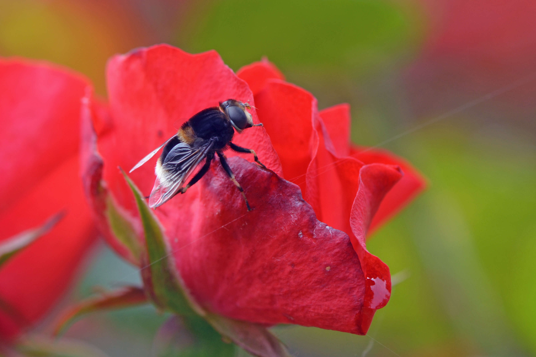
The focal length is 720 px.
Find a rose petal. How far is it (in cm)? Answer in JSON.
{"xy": [263, 252], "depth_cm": 7.0}
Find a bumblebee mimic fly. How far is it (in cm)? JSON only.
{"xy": [199, 148], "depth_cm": 7.6}
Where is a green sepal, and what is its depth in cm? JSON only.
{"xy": [160, 264], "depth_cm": 7.6}
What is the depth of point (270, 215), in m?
0.07
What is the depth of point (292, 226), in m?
0.07
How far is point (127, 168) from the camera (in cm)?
8.0
